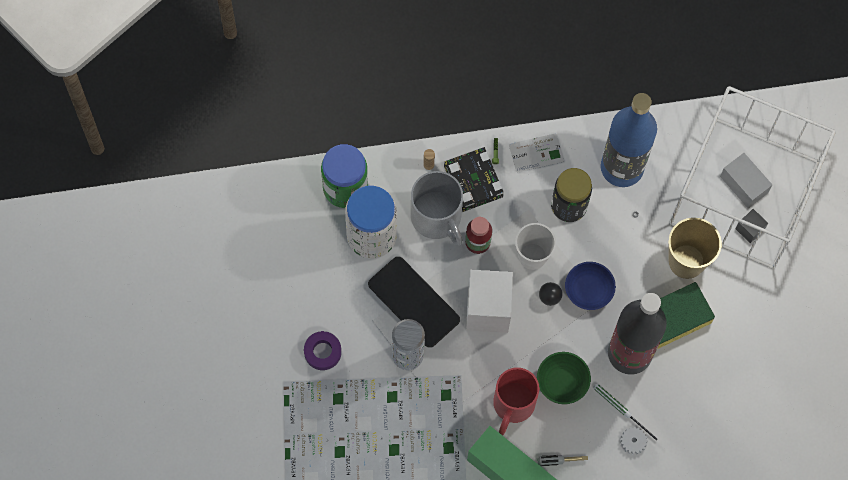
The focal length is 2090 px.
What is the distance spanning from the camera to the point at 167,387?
3.487m

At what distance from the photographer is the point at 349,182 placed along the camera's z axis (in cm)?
347.8

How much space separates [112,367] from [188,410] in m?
0.149

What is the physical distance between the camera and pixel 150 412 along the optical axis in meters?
3.473

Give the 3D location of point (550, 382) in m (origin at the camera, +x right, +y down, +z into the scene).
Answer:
(0.211, 0.238, 3.494)

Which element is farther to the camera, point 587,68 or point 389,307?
point 587,68

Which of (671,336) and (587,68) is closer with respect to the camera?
(671,336)

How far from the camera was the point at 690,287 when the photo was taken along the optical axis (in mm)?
3515

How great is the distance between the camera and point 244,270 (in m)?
3.552

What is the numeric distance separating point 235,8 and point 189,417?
4.290 feet

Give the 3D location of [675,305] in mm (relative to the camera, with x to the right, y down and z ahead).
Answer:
(421, 110, 3505)

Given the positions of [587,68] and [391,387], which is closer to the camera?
[391,387]

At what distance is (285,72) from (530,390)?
49.11 inches

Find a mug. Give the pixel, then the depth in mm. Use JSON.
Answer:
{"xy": [515, 396], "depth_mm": 3486}

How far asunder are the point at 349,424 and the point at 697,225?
0.668m

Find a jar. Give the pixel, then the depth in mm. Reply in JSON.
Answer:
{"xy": [371, 222], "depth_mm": 3425}

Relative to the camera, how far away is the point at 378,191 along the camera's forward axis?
3.442 m

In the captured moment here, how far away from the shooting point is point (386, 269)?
139.60 inches

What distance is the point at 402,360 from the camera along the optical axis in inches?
135.46
